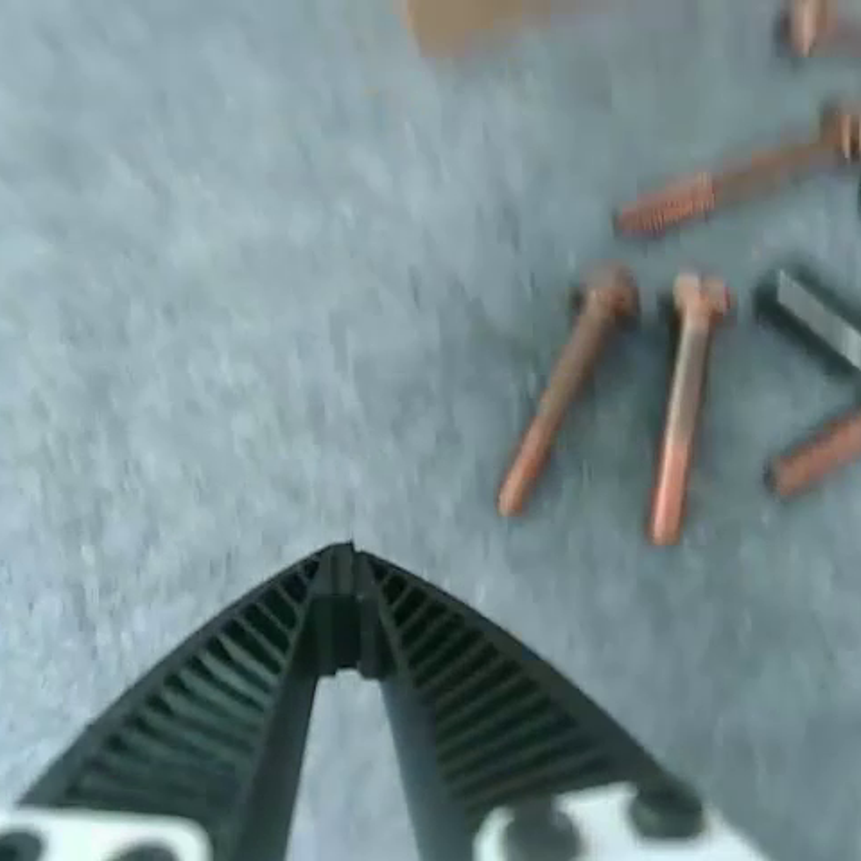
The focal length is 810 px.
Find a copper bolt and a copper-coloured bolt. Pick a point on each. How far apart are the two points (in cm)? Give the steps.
Copper bolt: at (608, 300), depth ~ 22.3 cm
Copper-coloured bolt: at (851, 135), depth ~ 22.3 cm
Offset across the image ~ 8.1 cm
Depth offset = 22.3 - 22.3 = 0.0 cm
Straight-line distance = sqrt(offset across the image**2 + depth offset**2) = sqrt(8.1**2 + 0.0**2) = 8.1 cm
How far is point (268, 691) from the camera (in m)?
0.10
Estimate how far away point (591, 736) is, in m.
0.09
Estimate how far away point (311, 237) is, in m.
0.25
